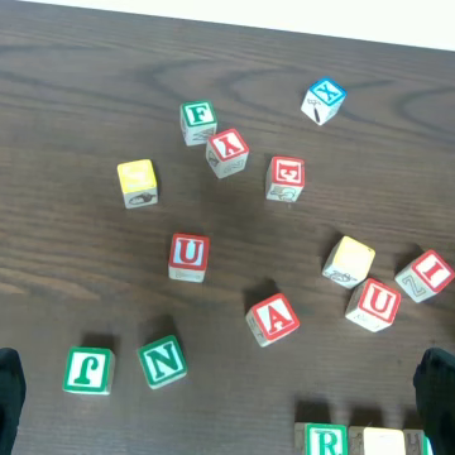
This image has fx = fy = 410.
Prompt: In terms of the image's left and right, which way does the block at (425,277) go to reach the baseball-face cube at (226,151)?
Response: Left.

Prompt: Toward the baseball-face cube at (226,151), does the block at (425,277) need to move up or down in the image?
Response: Up.

